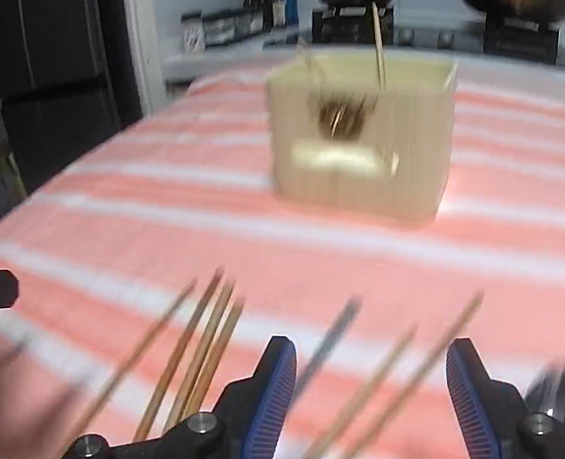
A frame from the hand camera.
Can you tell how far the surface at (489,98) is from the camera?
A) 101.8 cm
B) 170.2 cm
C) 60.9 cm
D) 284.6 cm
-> C
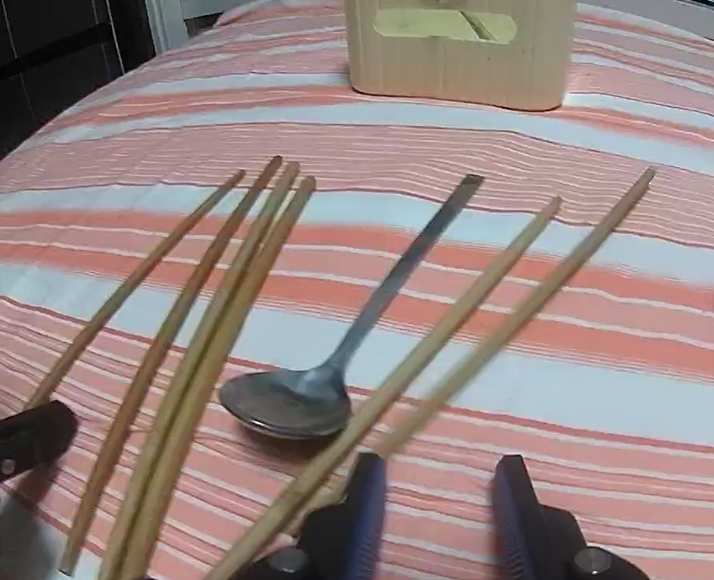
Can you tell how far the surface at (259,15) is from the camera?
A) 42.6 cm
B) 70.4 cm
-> B
